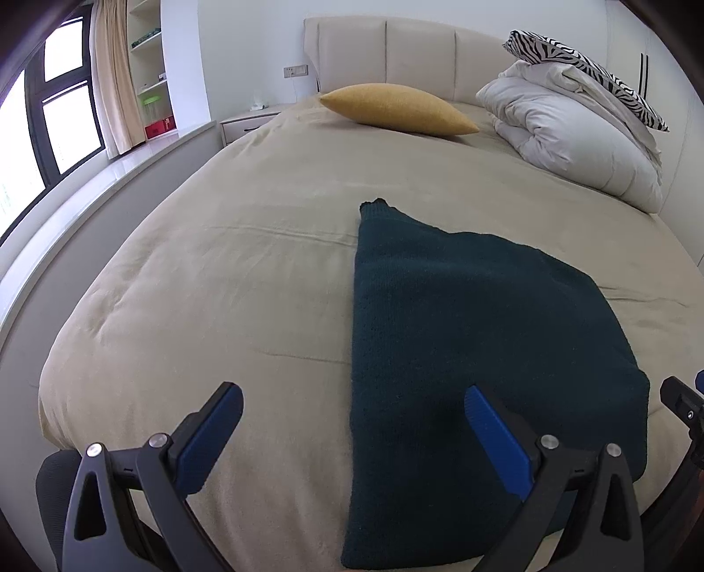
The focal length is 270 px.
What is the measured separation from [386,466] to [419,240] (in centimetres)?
16.7

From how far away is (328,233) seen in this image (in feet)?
0.829

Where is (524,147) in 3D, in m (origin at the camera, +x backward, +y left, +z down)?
(-0.524, -0.461, -0.419)

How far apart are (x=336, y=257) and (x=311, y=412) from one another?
0.133 m

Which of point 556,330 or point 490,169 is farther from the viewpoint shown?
point 490,169

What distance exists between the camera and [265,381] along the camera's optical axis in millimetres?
155

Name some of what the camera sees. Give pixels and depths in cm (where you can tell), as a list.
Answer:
- window ledge (88, 185)
- dark green knitted garment (475, 334): 15.3 cm
- yellow pillow (401, 109): 50.5 cm
- folded white duvet (576, 140)
- beige bed (246, 246): 24.0 cm
- zebra-print pillow (585, 62)

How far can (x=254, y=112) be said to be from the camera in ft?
4.283

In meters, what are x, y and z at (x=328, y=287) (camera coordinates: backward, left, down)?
(-0.206, 0.019, -0.013)

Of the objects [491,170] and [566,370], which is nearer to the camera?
[566,370]

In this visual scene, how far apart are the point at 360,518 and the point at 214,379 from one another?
0.394 ft

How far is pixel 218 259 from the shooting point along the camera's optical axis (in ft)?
0.750

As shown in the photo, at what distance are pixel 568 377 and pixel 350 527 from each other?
15.8cm

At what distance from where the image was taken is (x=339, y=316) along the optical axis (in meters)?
0.188

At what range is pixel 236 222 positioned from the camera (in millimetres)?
270

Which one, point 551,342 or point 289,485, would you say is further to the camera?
point 551,342

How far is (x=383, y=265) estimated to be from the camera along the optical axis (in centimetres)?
19.1

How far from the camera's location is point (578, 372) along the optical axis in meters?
0.131
